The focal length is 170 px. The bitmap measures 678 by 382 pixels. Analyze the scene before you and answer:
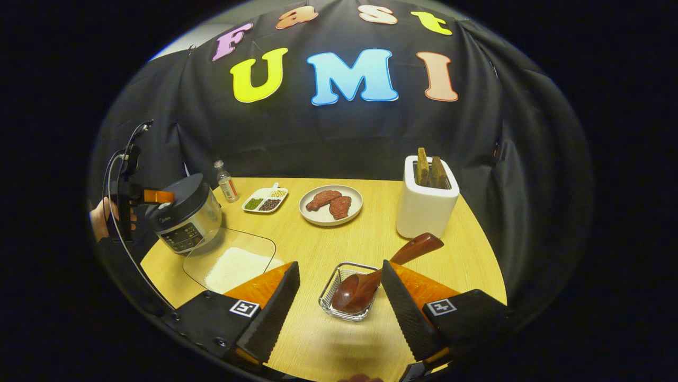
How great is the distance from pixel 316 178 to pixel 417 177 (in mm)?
518

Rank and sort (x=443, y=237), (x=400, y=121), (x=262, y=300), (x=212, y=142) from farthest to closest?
(x=212, y=142)
(x=400, y=121)
(x=443, y=237)
(x=262, y=300)

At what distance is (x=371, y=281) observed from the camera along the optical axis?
189 millimetres

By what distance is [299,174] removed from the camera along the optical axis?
30.70 inches

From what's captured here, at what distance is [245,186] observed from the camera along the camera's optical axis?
2.427 ft

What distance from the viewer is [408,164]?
400 mm

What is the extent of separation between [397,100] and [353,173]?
1.351 ft

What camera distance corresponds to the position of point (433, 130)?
23.56 inches

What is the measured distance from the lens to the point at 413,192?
314mm

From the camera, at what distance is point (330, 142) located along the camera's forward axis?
683 millimetres

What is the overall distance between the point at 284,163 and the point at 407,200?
61.1cm

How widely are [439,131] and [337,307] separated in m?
0.770

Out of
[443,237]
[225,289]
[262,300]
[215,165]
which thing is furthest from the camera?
[215,165]

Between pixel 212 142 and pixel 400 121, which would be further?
pixel 212 142

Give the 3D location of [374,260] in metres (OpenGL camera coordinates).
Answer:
(0.074, -0.163, -0.339)

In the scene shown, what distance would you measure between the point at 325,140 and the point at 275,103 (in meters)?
0.302

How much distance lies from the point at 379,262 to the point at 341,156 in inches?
20.55

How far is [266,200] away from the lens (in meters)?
0.586

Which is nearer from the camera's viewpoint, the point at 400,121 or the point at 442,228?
the point at 442,228

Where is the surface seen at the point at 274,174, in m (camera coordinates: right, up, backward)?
(-0.326, 0.113, -0.792)

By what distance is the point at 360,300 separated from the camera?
0.584 feet

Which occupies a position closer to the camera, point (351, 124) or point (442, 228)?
point (442, 228)

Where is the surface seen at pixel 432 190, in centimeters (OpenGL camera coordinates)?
(18.2, 1.0, -30.0)
